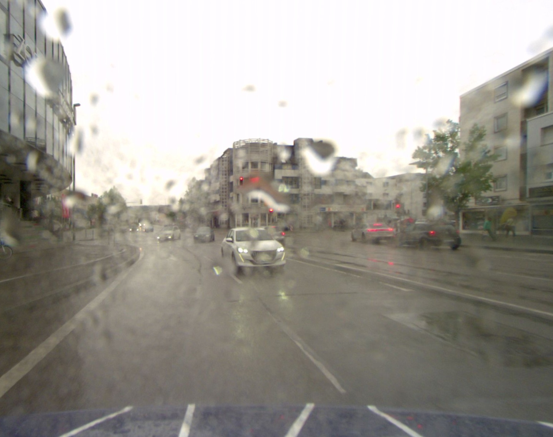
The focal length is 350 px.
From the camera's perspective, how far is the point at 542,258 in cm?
1769

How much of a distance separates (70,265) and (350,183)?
7246cm

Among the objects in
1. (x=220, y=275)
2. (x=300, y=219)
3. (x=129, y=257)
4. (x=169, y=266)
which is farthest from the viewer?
(x=300, y=219)

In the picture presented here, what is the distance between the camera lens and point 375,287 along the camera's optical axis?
31.6 ft

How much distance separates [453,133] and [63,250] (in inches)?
1207

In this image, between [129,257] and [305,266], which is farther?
[129,257]

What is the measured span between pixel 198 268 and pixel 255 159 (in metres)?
56.9

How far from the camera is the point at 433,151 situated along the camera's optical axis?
108ft

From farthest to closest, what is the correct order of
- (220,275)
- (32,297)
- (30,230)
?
(30,230) → (220,275) → (32,297)

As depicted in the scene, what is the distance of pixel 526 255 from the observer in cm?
1832

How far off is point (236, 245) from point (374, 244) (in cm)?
1555

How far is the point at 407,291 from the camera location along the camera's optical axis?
9.44 m

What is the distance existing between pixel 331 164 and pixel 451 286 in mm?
68473

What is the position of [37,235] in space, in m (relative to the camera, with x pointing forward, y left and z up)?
(20.82, 16.25, -1.16)

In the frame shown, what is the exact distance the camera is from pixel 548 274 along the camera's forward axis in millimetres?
13179

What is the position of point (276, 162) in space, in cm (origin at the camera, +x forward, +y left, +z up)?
(7271, 99, 1111)

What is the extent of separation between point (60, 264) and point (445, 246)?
60.4 ft

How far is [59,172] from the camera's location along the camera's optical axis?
19.5m

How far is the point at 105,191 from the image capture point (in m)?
72.9

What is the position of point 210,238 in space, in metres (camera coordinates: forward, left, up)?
(33.86, 6.70, -1.96)

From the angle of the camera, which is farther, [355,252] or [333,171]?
[333,171]

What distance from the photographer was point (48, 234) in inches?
874

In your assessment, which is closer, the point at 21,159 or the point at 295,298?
the point at 295,298
